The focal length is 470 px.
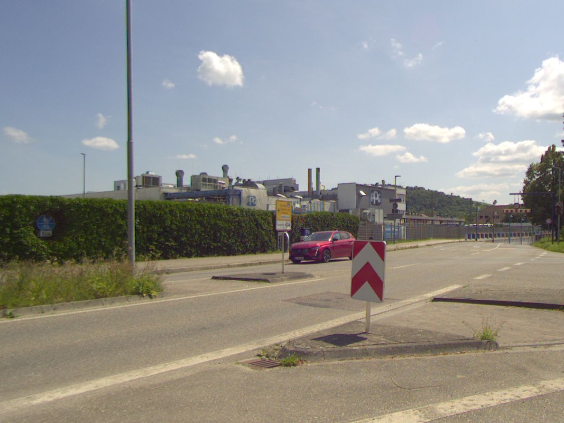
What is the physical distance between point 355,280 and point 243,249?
19.4 m

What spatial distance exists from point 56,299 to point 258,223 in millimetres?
18045

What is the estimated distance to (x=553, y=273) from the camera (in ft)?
42.9

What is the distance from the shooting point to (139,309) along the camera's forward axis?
8086 mm

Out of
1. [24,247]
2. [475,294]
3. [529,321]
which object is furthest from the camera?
[24,247]

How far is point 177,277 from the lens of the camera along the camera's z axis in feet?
44.5

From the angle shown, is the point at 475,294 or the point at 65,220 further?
the point at 65,220

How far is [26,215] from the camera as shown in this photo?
17144mm

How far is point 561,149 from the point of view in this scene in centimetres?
6201

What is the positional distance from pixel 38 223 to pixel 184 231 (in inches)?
242

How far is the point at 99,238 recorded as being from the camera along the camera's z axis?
18945 millimetres

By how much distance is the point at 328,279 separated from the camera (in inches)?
484

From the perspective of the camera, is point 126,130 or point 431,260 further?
point 431,260

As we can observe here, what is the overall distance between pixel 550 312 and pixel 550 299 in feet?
1.97

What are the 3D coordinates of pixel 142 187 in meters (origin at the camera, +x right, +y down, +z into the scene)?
(-18.92, -3.05, 66.47)

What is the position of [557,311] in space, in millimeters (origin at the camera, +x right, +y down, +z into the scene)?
(4591, 1601, 7306)

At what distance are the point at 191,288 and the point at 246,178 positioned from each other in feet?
231

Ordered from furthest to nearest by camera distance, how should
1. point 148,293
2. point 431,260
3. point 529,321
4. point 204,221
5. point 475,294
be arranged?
point 204,221 → point 431,260 → point 148,293 → point 475,294 → point 529,321

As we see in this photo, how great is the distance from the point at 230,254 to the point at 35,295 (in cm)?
1428

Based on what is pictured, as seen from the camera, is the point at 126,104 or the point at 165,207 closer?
the point at 126,104

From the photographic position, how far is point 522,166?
61972 millimetres

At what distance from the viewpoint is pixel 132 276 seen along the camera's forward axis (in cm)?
989

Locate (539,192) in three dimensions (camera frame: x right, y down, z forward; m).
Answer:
(34.50, -2.48, 59.59)
